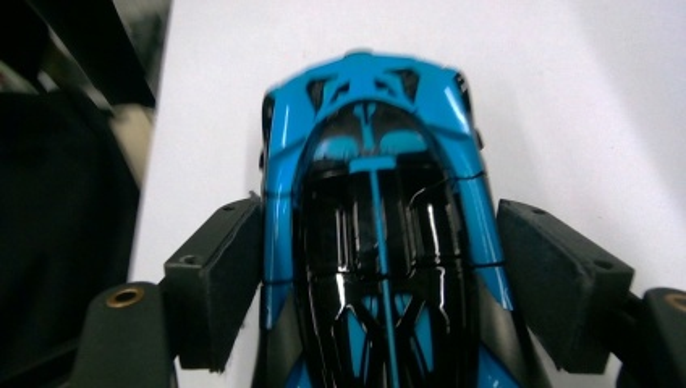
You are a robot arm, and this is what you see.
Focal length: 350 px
Based on this photo, what's the distance between the spot at 164,295 and the spot at 463,143, in inches? -> 3 inches
Tell me the distance from the camera to the spot at 491,39. In inches, please. -> 6 inches
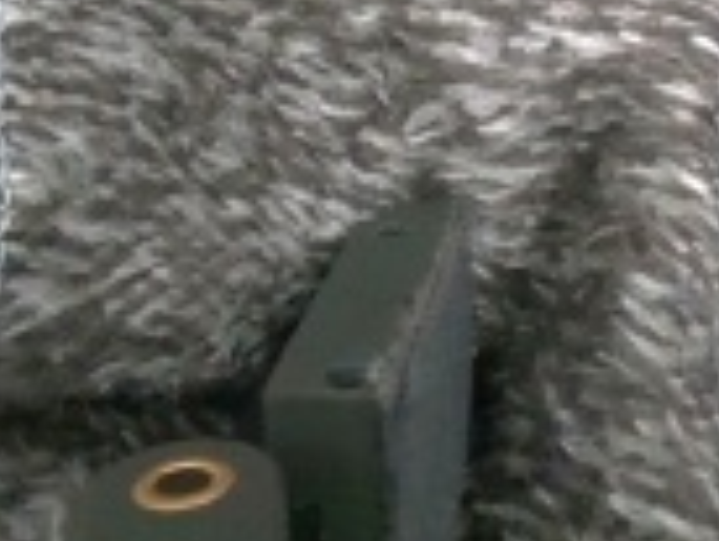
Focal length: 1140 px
Tell me the distance from the camera to the spot at 537,459. In inches, please. -> 4 inches
